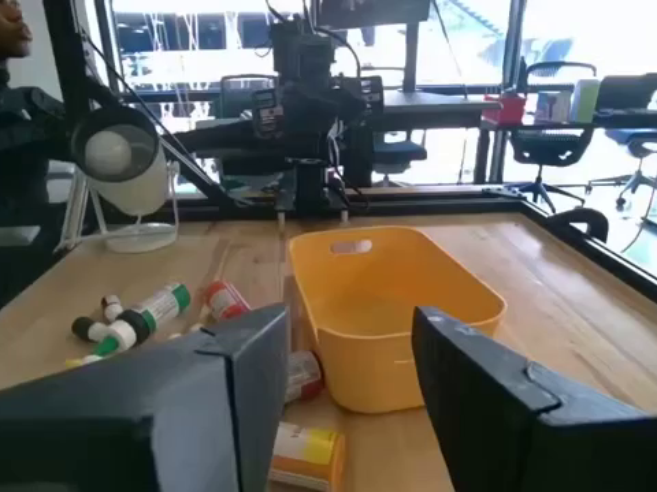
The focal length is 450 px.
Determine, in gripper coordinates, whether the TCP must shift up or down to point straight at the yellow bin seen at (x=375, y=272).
Down.
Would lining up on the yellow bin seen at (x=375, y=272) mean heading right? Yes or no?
Yes.
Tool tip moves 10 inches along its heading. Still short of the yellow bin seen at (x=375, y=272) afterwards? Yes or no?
Yes.
